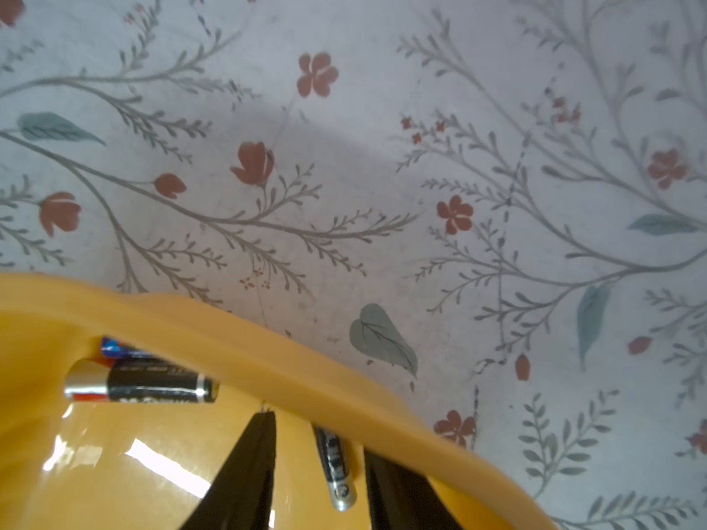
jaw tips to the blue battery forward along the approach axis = 0.018 m
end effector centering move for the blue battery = left 0.073 m, up 0.015 m
